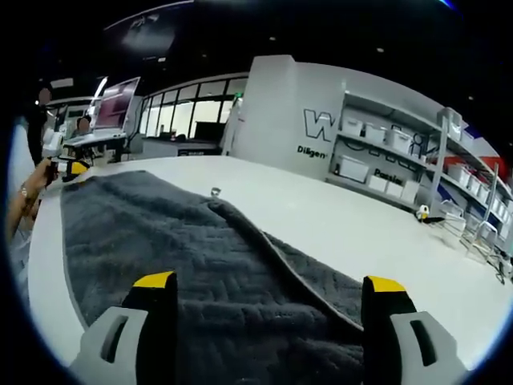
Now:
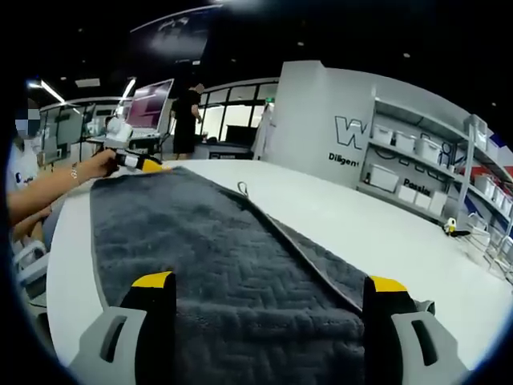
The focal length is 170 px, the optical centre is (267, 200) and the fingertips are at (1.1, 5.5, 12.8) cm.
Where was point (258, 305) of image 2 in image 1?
[226, 299]
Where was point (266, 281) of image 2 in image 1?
[225, 276]
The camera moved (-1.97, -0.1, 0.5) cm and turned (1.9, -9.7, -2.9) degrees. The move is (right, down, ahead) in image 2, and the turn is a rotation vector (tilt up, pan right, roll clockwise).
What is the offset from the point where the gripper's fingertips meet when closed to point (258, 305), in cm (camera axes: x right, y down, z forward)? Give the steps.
Same point in image 1: (226, 299)
Lens distortion: too large to triangulate
Depth by eye ≈ 13.8 cm
Right of the camera ≈ -0.8 cm
Down from the camera ≈ 9.9 cm
Offset = (right, down, depth) - fingertips = (-0.8, 9.9, 13.8) - (1.1, 5.5, 12.8) = (-1.9, 4.4, 1.0) cm
If I closed now, would that point be between the fingertips? no
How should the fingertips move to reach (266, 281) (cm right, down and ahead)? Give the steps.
Same point in image 1: (225, 276)
Lens distortion: too large to triangulate
Depth by eye ≈ 17.1 cm
Right of the camera ≈ -0.1 cm
Down from the camera ≈ 8.9 cm
Offset = (right, down, depth) - fingertips = (-0.1, 8.9, 17.1) - (1.1, 5.5, 12.8) = (-1.2, 3.4, 4.3) cm
If I closed now, would that point be between the fingertips? no
